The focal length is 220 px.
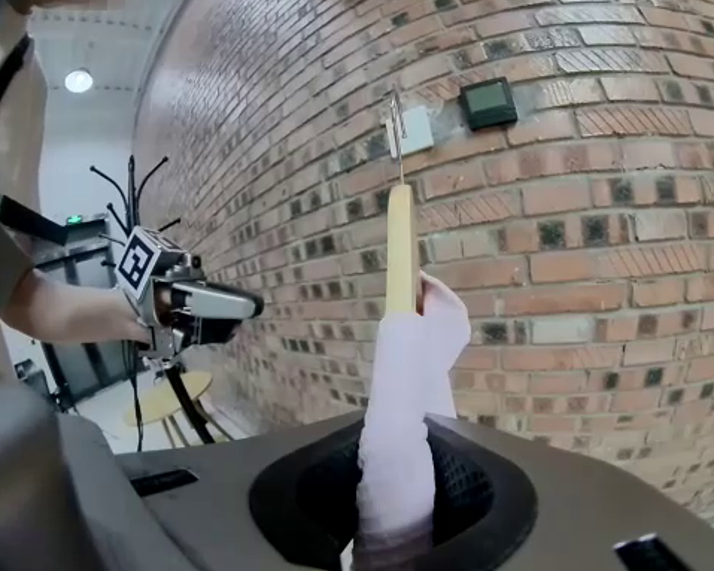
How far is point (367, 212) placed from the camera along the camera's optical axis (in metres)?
0.511

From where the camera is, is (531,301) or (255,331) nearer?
(531,301)

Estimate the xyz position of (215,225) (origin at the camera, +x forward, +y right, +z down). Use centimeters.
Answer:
(101.7, -68.1, -28.0)

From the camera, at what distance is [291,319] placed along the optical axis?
0.793 meters

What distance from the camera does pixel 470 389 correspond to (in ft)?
1.488

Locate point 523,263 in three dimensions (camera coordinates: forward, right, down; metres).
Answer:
(0.336, 0.299, -0.043)

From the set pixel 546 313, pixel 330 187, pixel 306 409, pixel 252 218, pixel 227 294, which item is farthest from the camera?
pixel 306 409

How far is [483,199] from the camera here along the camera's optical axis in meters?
0.356

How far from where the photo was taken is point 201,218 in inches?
43.67

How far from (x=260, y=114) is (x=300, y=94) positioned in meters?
0.212

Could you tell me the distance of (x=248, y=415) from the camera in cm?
148.2

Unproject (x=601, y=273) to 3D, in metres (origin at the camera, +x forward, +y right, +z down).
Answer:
(0.250, 0.418, -0.025)

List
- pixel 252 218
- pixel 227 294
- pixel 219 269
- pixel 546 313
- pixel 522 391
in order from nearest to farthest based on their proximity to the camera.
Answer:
pixel 227 294 < pixel 546 313 < pixel 522 391 < pixel 252 218 < pixel 219 269

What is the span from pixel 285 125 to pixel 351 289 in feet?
1.765

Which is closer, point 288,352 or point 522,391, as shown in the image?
point 522,391

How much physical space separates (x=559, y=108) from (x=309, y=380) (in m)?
1.049

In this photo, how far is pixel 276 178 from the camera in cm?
68.0

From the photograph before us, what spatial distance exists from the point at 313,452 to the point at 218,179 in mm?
1182

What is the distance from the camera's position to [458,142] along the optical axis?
357 millimetres

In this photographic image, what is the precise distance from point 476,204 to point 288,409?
45.39 inches

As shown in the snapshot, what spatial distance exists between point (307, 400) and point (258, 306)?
766 millimetres

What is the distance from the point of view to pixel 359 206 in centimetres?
52.0

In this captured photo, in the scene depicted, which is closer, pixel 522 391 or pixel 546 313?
pixel 546 313
